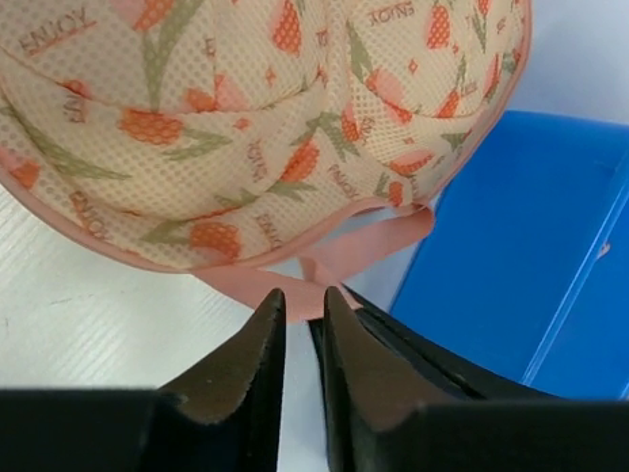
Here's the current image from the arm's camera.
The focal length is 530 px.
1. Tell me which of the spot at pixel (27,72) and the spot at pixel (475,118) sits nearer to the lens.
The spot at pixel (27,72)
2. How much further away from here is the spot at pixel (212,153) than the spot at pixel (16,110) in centimeters? No need to be exact. Say it as you would aloud.
Three centimetres
3. How far into the scene is the spot at pixel (41,159), counting from the camera in centimeters? No need to be exact. Say it as you would aloud.
Nineteen centimetres
4. Now find how far the spot at pixel (41,159) is from the spot at pixel (148,191). I need it in centimeters. No need to be exact. Say it as you would aloud.
Four centimetres
5. What depth would a depth sensor at the camera report for the spot at pixel (354,148) in centimeters? No need to be exact. Say it as you would aloud.
Twenty-seven centimetres
6. how far away is the spot at pixel (27,72) from the spot at pixel (475,118)
I need it in centimeters. No need to be exact. Say it as you would aloud.
Twenty-three centimetres
7. how far the spot at pixel (16,110) from the spot at pixel (354,148)
I need it in centimeters. No need to be exact. Say it as you would aloud.
Fifteen centimetres
8. Range to the spot at pixel (148,191) in centimeters? No need to be exact. Say it as you would aloud.
Twenty-one centimetres
